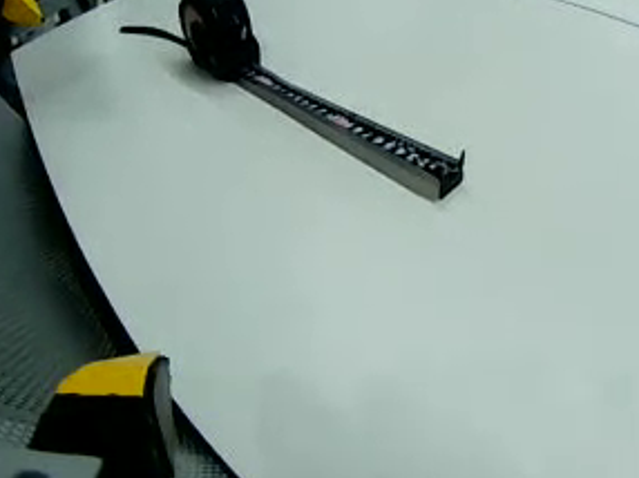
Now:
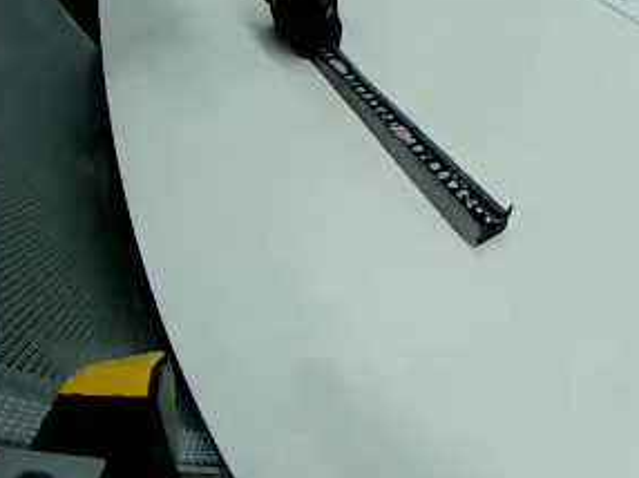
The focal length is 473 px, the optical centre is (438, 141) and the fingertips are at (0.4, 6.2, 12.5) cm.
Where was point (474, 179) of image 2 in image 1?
[420, 141]
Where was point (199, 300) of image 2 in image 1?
[171, 325]
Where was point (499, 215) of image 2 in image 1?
[453, 165]
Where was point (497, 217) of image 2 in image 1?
[452, 167]
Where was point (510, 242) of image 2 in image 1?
[471, 191]
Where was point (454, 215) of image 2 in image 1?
[409, 178]
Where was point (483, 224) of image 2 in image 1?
[440, 177]
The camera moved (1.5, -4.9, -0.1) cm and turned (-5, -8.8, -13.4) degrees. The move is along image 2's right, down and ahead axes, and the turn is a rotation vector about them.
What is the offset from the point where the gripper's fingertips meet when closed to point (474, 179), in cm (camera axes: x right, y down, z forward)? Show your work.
In image 1: (420, 141)
Lens distortion: small
With the camera's turn undone = (420, 141) rotated by (5, 8.8, 13.4) degrees = (498, 104)
Parallax in y = 104 − 179 = -75 px
Pixels from centre = 104 − 141 = -37 px
Depth = (focal length × move down − pixels from centre × move ahead) ÷ parallax = (473 × (-4.9) − (-37) × (-0.1)) ÷ (-75) = (-2317.7 − 3.7) ÷ (-75) = -2321.4 ÷ (-75) = 31.0 cm
Right of the camera = (x − centre x) × depth ÷ focal length = (474 − 438) × 31.0 ÷ 473 = 2.4 cm
Down from the camera = (y − centre y) × depth ÷ focal length = (179 − 141) × 31.0 ÷ 473 = 2.5 cm
From the fingertips = (right, down, depth) − fingertips = (2.4, 2.5, 31.0) − (0.4, 6.2, 12.5) = (2.0, -3.7, 18.5) cm
Would closing now pinch that exact spot? no
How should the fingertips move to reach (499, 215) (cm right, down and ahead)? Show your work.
In image 1: (453, 165)
Lens distortion: small
With the camera's turn undone = (453, 165) rotated by (5, 8.8, 13.4) degrees = (525, 135)
Parallax in y = 135 − 215 = -80 px
Pixels from centre = 135 − 141 = -6 px
Depth = (focal length × move down − pixels from centre × move ahead) ÷ parallax = (473 × (-4.9) − (-6) × (-0.1)) ÷ (-80) = (-2317.7 − 0.6) ÷ (-80) = -2318.3 ÷ (-80) = 29.0 cm
Right of the camera = (x − centre x) × depth ÷ focal length = (499 − 438) × 29.0 ÷ 473 = 3.7 cm
Down from the camera = (y − centre y) × depth ÷ focal length = (215 − 141) × 29.0 ÷ 473 = 4.5 cm
From the fingertips = (right, down, depth) − fingertips = (3.7, 4.5, 29.0) − (0.4, 6.2, 12.5) = (3.3, -1.7, 16.5) cm
Would closing now pinch that exact spot? no
